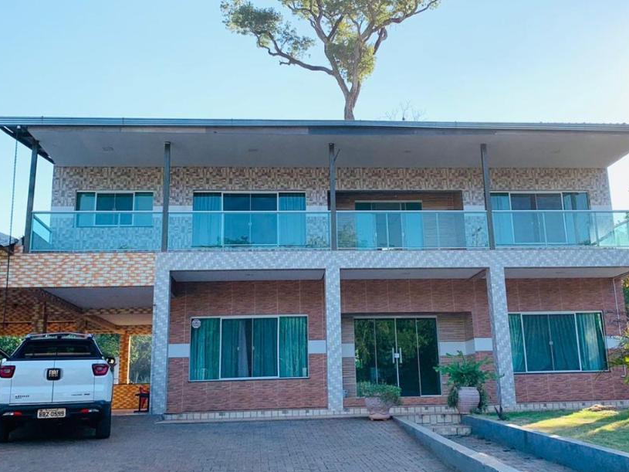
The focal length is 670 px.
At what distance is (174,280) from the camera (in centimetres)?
1545

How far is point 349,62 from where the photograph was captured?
23395mm

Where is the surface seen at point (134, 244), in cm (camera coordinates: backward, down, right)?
(-1481, 18, -392)

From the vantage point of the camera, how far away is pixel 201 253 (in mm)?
14587

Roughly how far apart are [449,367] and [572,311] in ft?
16.1

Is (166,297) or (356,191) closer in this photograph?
(166,297)

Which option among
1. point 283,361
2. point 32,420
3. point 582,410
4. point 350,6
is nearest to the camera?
point 32,420

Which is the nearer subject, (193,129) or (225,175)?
(193,129)

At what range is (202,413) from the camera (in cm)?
1507

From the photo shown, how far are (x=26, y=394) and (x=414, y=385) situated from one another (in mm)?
9251

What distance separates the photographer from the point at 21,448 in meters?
9.88

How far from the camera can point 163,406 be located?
13.7 m

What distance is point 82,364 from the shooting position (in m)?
10.1

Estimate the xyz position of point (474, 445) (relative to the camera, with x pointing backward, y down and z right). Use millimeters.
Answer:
(-9903, 3108, 2378)

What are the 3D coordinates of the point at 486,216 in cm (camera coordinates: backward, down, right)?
(-1520, -44, 396)

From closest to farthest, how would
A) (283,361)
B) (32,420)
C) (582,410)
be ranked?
1. (32,420)
2. (582,410)
3. (283,361)

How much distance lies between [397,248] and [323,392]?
372 cm

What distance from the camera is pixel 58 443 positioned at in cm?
1032

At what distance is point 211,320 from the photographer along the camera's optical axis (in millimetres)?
15803

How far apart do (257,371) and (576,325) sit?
7884 mm

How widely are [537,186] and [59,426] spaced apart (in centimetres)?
1266

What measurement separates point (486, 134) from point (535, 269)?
3376 mm

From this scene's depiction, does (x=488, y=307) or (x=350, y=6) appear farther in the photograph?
(x=350, y=6)
